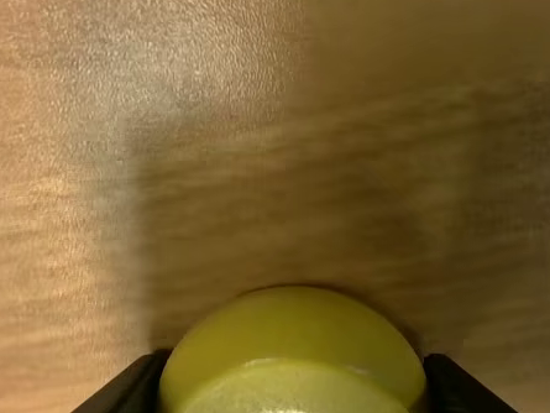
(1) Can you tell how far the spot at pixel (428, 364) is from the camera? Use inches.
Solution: 3.4 inches
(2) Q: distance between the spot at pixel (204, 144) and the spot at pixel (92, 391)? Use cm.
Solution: 6.0 centimetres
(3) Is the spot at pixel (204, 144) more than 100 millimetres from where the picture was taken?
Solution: nope
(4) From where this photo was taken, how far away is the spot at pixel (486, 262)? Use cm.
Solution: 8.5 centimetres
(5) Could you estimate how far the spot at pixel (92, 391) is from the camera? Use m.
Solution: 0.101 metres
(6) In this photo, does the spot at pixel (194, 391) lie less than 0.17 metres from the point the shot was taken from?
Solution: yep
